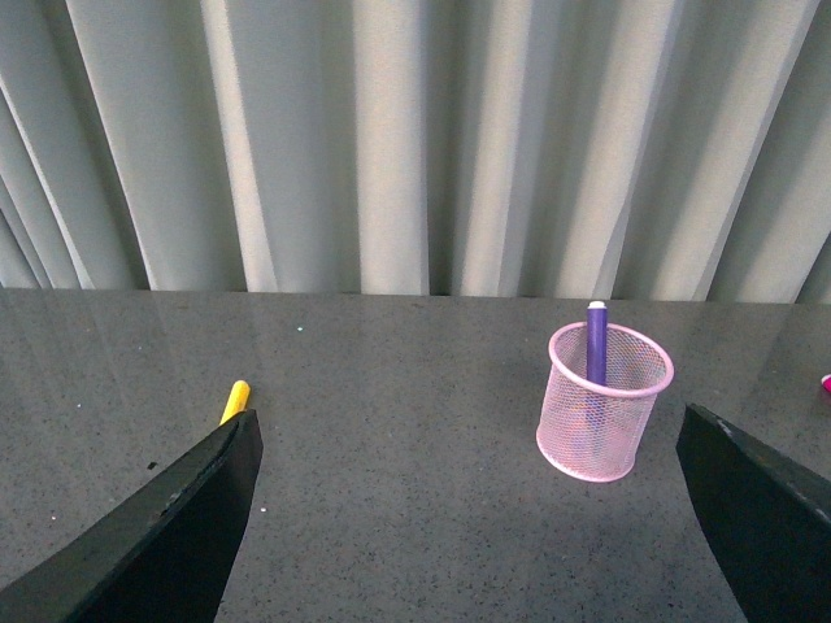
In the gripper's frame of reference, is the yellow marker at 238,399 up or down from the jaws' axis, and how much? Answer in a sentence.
The TCP, moving up or down in the end effector's frame to center on the yellow marker at 238,399, needs to go 8.8 inches down.

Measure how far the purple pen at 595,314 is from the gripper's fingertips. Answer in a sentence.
Distance from the claw tips to the purple pen at 595,314 is estimated at 13.2 inches.

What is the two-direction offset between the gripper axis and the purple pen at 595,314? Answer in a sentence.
In the gripper's frame, pointing the fingers straight at the purple pen at 595,314 calls for a shift of 5.3 inches right and 5.2 inches down.

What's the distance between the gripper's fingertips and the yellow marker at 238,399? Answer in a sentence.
The Euclidean distance from the gripper fingertips to the yellow marker at 238,399 is 15.8 inches.

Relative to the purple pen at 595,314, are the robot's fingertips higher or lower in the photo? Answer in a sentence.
The robot's fingertips are lower in the photo.

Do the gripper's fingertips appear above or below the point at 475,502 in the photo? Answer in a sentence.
The gripper's fingertips appear above the point at 475,502 in the photo.

